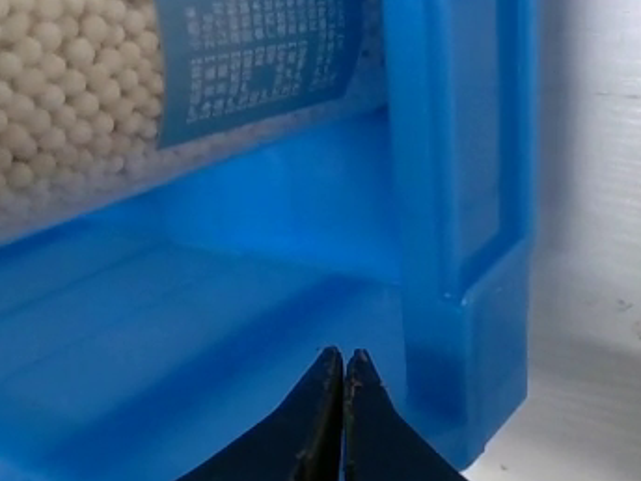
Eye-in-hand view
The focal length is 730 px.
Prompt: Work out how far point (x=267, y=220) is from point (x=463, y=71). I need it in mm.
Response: My estimate is 125 millimetres.

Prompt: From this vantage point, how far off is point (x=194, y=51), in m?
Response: Point (x=194, y=51) sits about 0.109 metres away.

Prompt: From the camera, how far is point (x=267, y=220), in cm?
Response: Roughly 24.1 centimetres from the viewpoint.

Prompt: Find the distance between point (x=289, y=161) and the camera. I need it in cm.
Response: 22.7 centimetres from the camera.

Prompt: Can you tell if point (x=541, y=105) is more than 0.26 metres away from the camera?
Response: no

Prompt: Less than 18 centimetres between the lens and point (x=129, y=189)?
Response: yes

